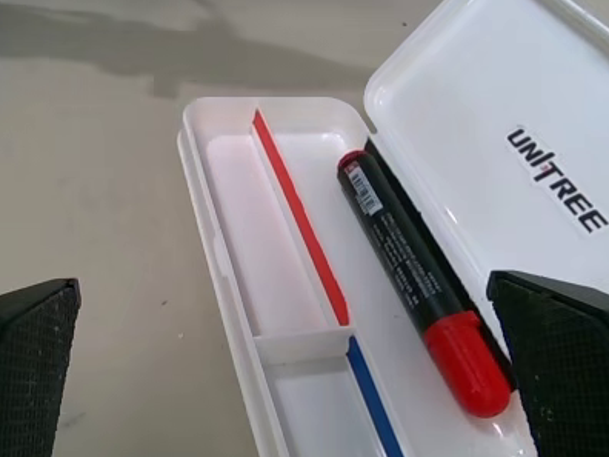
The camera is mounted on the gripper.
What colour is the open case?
White

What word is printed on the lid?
UNITREE

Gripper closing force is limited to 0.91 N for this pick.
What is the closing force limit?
0.91 N

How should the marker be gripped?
Across the middle of its barrel

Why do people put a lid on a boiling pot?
To keep the heat in

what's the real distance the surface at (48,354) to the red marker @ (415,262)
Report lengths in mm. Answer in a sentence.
It comes to 168 millimeters.

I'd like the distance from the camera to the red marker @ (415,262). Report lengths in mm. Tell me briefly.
About 232 millimeters.

